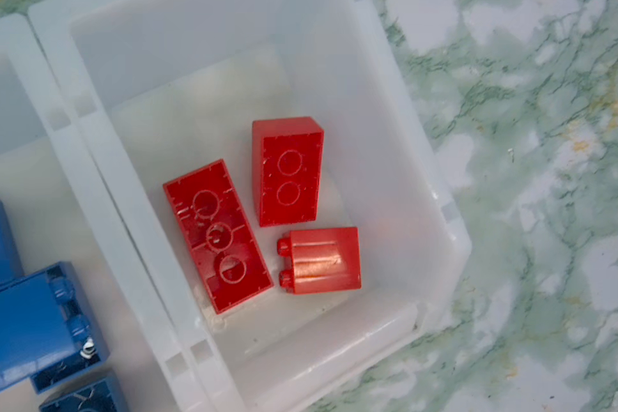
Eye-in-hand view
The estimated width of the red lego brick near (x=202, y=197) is 0.031 metres.
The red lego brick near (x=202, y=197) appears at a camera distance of 0.208 metres.
